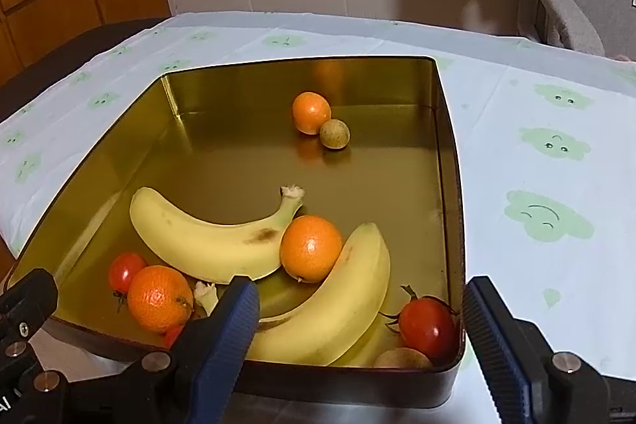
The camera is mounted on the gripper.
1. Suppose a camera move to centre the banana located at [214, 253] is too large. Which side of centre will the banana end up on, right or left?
right
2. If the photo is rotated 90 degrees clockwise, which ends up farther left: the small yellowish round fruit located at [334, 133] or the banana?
the banana
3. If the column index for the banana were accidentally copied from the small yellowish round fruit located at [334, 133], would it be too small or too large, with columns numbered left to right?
too large
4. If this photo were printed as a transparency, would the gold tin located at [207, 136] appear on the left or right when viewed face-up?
left
